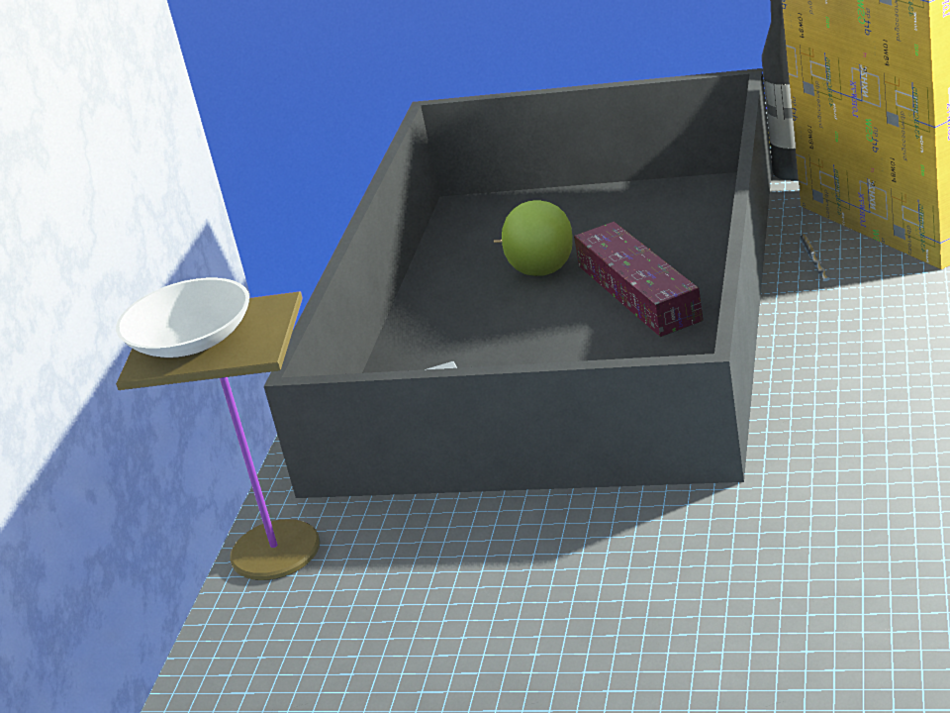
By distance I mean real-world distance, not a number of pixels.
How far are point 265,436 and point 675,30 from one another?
105.96 inches

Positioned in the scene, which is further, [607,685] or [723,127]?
[723,127]

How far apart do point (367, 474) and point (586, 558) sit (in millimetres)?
228

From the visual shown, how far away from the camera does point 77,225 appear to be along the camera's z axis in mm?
1818

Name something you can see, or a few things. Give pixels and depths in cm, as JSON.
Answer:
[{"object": "bowl", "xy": [183, 317], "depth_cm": 137.5}]

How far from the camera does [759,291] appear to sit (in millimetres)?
1673

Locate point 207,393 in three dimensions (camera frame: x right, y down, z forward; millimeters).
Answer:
(-335, 46, 2126)

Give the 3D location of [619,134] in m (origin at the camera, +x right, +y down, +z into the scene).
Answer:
(0.164, -0.251, 1.921)

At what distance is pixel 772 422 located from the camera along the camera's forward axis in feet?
4.90

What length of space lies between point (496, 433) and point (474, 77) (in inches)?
129.45

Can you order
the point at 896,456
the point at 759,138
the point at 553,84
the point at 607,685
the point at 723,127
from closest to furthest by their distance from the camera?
the point at 607,685
the point at 896,456
the point at 759,138
the point at 723,127
the point at 553,84

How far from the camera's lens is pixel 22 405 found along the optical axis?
168.5 cm

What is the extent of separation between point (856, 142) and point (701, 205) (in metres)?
0.22

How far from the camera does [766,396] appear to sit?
1530 millimetres

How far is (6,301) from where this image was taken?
1.67 metres

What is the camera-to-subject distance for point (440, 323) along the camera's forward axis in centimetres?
174.6

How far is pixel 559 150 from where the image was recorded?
194.6cm

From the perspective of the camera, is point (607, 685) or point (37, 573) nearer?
point (607, 685)
